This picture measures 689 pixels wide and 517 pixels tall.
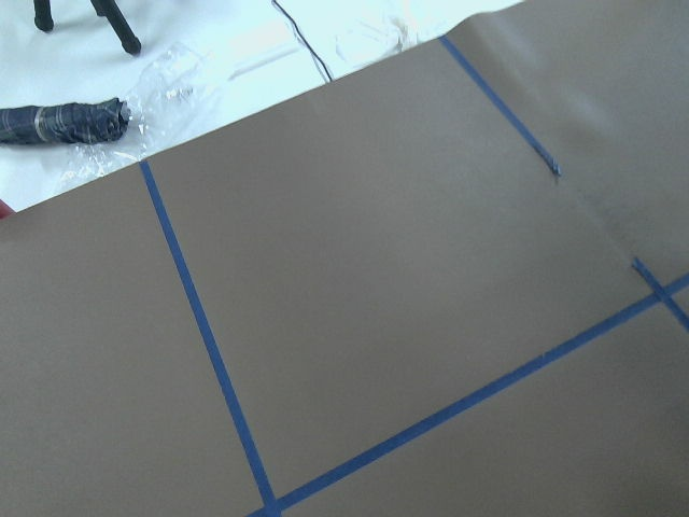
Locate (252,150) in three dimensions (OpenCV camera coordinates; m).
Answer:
(-0.112, -0.134, 0.605)

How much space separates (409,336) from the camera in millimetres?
479

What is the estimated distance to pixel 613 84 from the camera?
0.641 meters

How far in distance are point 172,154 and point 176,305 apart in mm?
203

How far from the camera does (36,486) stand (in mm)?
422

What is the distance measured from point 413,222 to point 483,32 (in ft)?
1.104

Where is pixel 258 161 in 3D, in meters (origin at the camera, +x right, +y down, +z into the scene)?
(-0.102, -0.119, 0.595)

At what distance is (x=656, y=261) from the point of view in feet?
1.675

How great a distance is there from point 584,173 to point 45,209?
61.4 centimetres

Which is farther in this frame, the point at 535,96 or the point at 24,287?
the point at 535,96

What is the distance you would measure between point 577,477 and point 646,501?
0.179ft

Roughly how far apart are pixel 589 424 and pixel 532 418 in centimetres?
4.8

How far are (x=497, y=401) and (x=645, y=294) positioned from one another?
0.190 meters

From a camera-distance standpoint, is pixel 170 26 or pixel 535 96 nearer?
pixel 535 96

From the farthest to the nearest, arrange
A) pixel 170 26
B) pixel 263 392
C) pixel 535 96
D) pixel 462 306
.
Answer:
pixel 170 26 → pixel 535 96 → pixel 462 306 → pixel 263 392

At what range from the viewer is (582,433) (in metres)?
0.429

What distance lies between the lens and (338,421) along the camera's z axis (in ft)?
1.447

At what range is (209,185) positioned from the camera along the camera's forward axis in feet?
1.899

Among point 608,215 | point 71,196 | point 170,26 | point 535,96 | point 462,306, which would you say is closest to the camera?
point 462,306

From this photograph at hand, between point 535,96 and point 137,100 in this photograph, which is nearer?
point 535,96

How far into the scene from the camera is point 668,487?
15.96 inches

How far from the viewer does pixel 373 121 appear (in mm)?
622

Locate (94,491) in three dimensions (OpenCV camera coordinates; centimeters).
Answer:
(-21.0, 19.3, 41.8)
